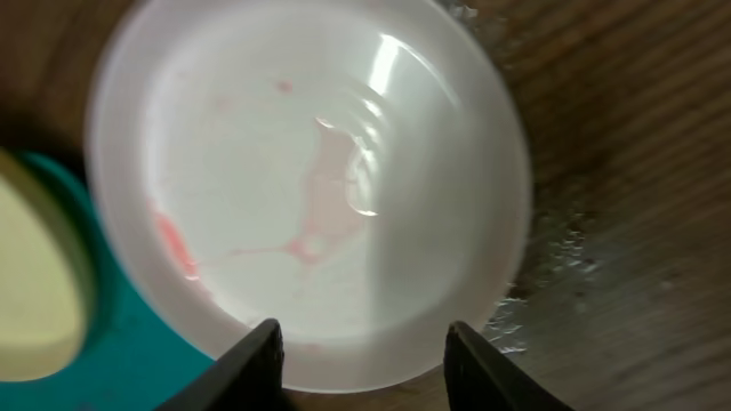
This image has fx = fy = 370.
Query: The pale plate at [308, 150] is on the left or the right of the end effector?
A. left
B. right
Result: A
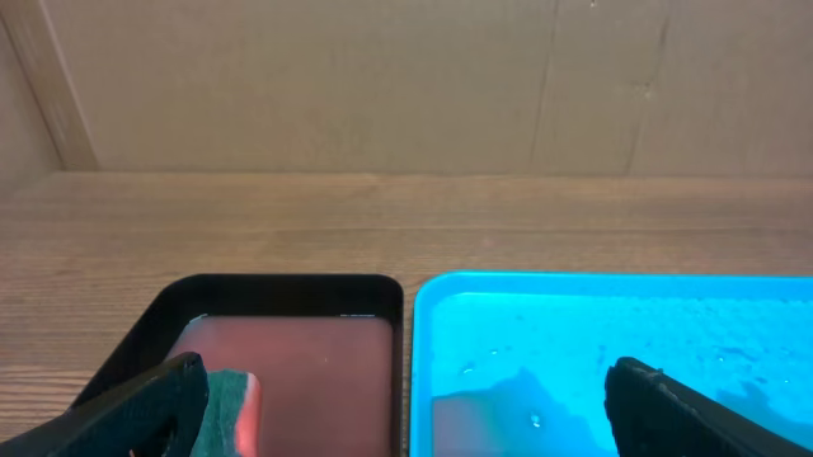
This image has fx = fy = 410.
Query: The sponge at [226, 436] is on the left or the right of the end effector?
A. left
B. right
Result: A
